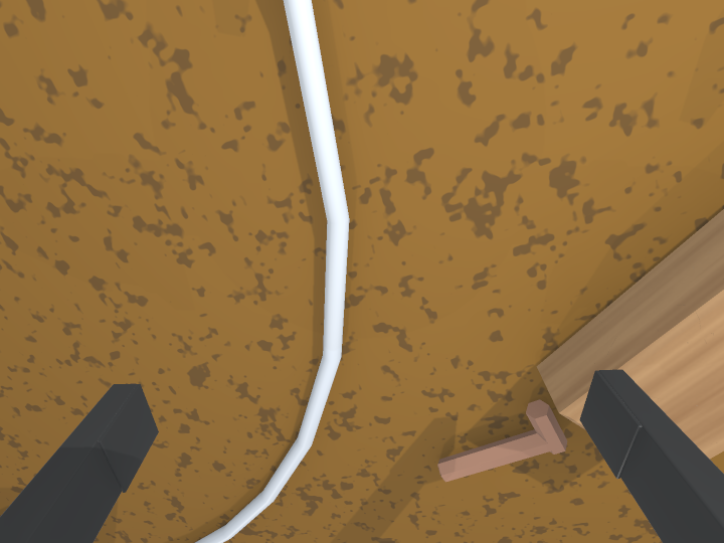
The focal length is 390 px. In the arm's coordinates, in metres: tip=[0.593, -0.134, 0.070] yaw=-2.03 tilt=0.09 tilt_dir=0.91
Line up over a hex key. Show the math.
Hex key: pixel (509, 446)
Where the gripper would land: (375, 318)
Error right in the image ≈ 0.047 m
Error up in the image ≈ -0.050 m
Image right, in the arm's axes = (cos(yaw), sin(yaw)) = (cos(-2.03), sin(-2.03)) = (-0.443, -0.896)
Image up, in the arm's axes = (-sin(yaw), cos(yaw)) = (0.896, -0.443)
Move = error right × image right + error up × image up = 0.047 × (-0.443, -0.896) + (-0.050) × (0.896, -0.443) = (-0.066, -0.020) m
Target = tip + move = (0.593, -0.134) + (-0.066, -0.020) = (0.527, -0.154) m
Length of the move = √((-0.066)² + (-0.020)²) = 0.069 m
Lined up already (within 0.02 m)? 0.069 ≥ 0.02, so no
